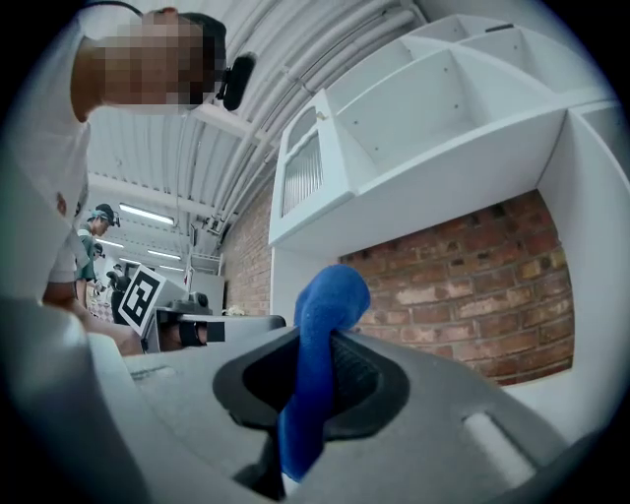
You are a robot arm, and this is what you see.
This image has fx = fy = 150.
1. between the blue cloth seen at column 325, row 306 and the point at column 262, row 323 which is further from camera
the point at column 262, row 323
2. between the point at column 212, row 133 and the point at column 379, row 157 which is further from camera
the point at column 212, row 133
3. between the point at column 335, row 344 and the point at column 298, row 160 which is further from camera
the point at column 298, row 160
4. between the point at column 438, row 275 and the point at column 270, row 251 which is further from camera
the point at column 270, row 251
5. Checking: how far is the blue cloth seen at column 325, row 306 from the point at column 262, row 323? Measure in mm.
about 65 mm
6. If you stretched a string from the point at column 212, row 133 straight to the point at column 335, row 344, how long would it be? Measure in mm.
about 2379 mm
